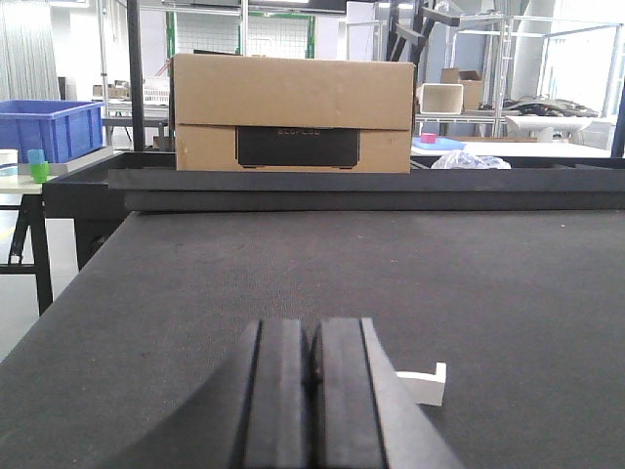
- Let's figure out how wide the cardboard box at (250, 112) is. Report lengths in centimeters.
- Something like 20.9 cm.
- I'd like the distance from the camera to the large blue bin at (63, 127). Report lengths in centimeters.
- The large blue bin at (63, 127) sits about 141.2 cm away.
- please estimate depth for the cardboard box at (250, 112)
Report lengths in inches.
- Close to 35.3 in.
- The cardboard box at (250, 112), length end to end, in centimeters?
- I'd say 45.3 cm.
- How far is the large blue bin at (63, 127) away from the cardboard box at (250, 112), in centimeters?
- 78.8 cm
